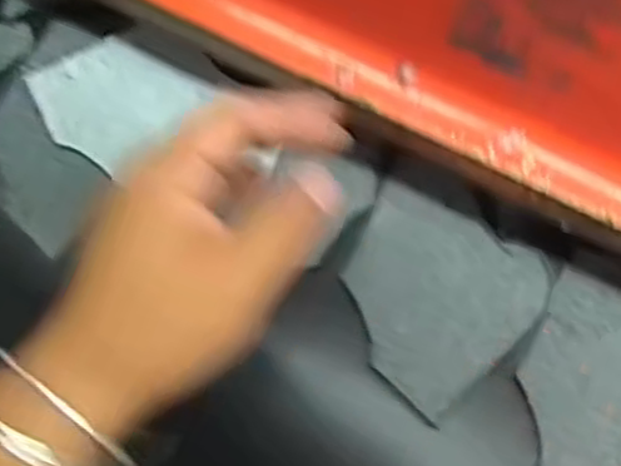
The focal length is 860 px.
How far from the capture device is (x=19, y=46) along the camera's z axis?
1.525 ft

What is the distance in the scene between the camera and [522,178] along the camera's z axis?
15.18 inches

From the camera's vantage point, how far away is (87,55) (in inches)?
18.20

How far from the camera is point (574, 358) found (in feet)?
1.401

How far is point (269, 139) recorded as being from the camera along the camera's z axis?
0.314 metres

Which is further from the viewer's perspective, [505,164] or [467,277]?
[467,277]

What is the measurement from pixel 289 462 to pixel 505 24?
0.731ft

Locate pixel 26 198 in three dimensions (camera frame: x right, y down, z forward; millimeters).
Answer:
(-143, -17, 435)

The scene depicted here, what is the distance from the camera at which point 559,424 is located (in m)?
0.414

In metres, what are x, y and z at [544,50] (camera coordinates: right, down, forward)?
(0.093, -0.072, 0.340)

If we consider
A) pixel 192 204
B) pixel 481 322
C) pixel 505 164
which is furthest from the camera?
pixel 481 322

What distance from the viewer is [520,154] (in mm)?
388

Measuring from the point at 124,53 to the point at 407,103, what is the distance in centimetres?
16.2

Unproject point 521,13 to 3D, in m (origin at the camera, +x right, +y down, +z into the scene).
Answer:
(0.080, -0.083, 0.323)

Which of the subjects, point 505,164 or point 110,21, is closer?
point 505,164

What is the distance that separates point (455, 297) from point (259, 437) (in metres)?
0.118

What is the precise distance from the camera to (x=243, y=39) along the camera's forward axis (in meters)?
0.412

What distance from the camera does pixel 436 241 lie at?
0.440 metres

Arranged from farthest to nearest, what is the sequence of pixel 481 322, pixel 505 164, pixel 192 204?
pixel 481 322 > pixel 505 164 > pixel 192 204

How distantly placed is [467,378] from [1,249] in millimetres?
254

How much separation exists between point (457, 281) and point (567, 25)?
0.502ft

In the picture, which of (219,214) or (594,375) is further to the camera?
(594,375)

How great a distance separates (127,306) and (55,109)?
20.8 cm
